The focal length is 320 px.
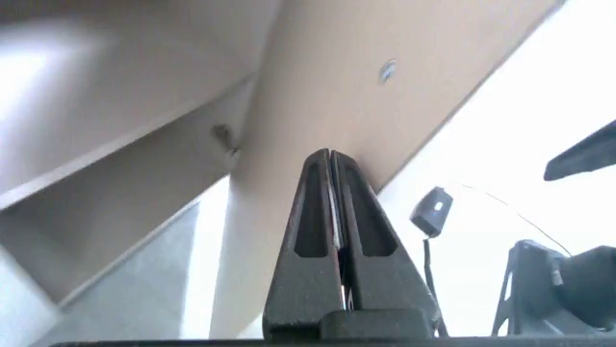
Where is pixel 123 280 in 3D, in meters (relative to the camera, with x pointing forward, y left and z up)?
(0.615, 0.366, -0.205)

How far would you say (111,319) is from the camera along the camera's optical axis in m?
0.58

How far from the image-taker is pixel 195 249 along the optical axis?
713 millimetres

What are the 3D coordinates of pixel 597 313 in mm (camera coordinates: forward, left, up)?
(319, -304, -142)

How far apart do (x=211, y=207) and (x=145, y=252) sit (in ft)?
0.58

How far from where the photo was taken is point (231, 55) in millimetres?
537

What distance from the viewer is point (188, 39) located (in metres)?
0.51

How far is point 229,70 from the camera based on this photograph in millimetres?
521

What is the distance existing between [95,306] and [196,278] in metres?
0.19

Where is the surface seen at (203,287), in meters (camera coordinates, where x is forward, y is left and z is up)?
(0.691, 0.230, -0.246)

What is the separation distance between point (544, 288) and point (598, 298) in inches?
1.87

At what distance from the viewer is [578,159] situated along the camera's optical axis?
18.7 cm

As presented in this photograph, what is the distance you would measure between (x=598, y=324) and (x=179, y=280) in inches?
26.82

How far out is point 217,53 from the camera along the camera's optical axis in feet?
1.72

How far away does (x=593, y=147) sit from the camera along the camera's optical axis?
0.596ft

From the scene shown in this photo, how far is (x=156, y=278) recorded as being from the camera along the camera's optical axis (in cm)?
64.6
